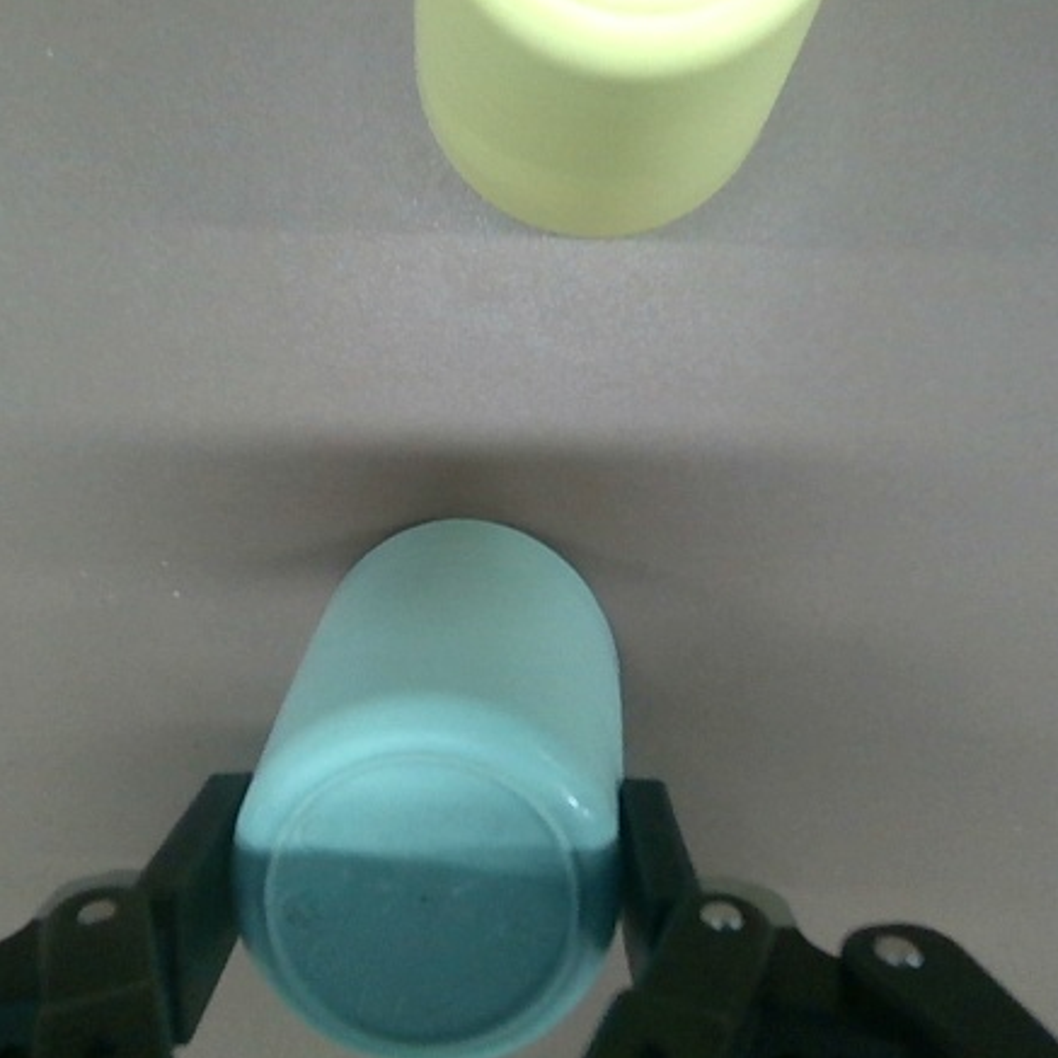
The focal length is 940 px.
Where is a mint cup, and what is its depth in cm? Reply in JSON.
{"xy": [427, 826], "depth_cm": 12.6}
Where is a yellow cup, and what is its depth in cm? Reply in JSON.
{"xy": [608, 44], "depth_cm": 11.8}
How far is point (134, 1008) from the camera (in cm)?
9.2
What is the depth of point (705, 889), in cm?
12.0
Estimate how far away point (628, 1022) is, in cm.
9.0
